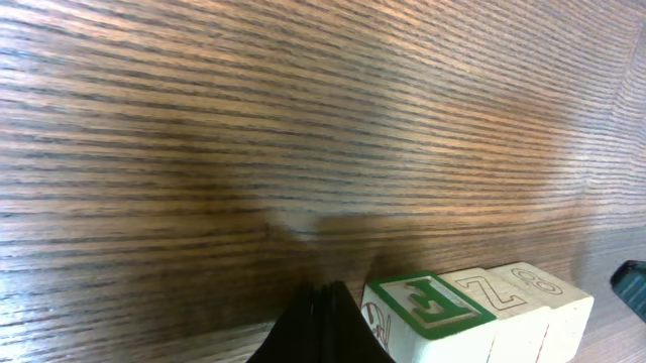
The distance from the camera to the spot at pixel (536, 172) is 13.7 cm.
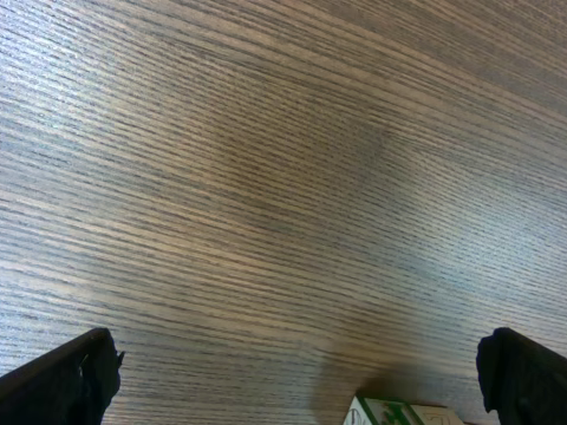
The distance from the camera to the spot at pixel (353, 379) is 17.3 cm.
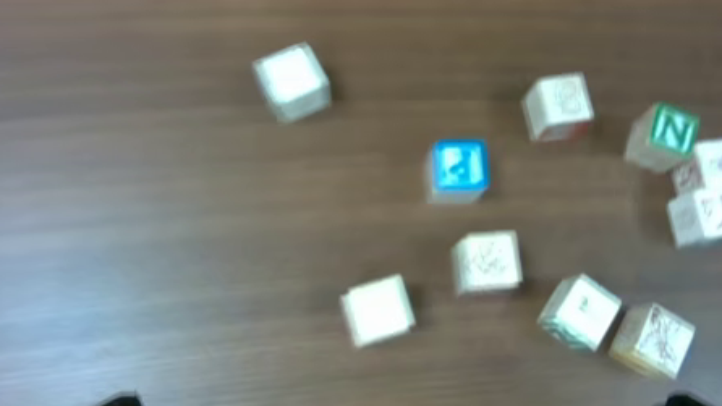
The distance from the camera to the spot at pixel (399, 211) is 33.2 cm.
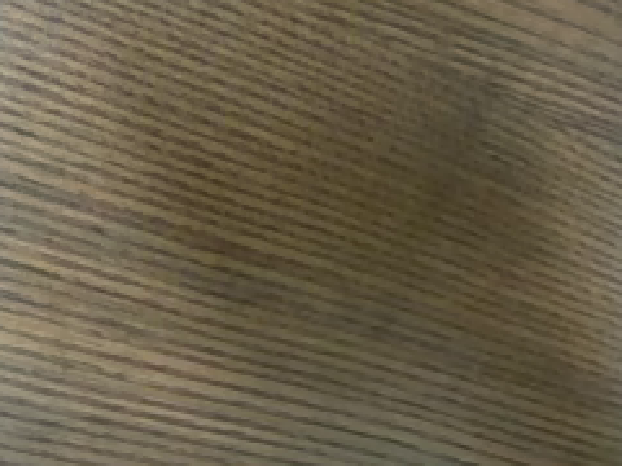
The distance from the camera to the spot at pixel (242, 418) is 15.1 cm.
